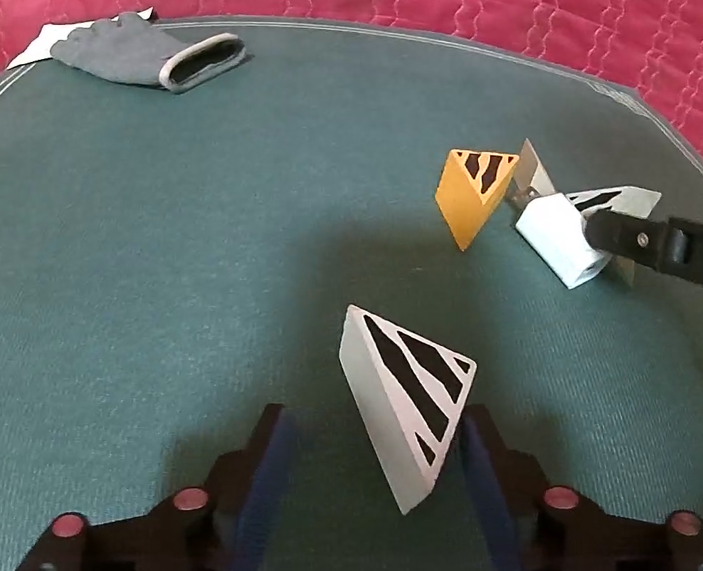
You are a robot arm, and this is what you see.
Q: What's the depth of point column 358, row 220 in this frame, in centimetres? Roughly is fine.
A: It's 20 cm away.
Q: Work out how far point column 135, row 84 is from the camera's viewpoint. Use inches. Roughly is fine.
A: Close to 11 in.
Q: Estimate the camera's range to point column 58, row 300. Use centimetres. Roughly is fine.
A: Looks like 15 cm.
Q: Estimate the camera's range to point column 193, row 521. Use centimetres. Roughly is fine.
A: That's 7 cm.
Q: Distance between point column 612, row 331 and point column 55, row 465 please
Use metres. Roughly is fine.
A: It comes to 0.22 m.
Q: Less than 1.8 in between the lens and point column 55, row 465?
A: no
